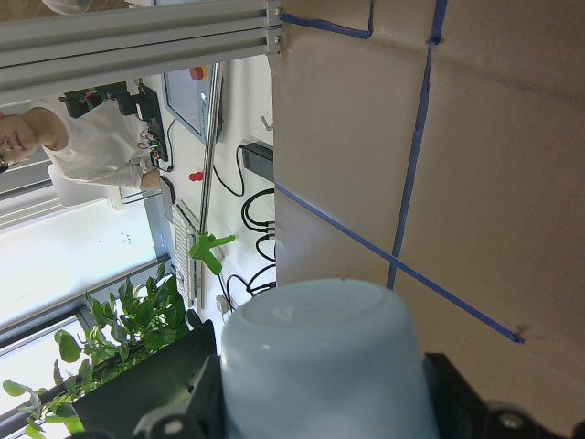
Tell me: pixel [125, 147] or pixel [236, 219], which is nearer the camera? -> pixel [236, 219]
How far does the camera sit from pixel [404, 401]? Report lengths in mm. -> 115
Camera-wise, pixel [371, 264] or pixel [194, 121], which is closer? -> pixel [371, 264]
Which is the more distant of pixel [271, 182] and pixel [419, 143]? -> pixel [271, 182]
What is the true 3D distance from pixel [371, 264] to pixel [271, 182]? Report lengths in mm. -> 318
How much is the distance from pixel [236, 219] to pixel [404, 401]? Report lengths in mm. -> 891
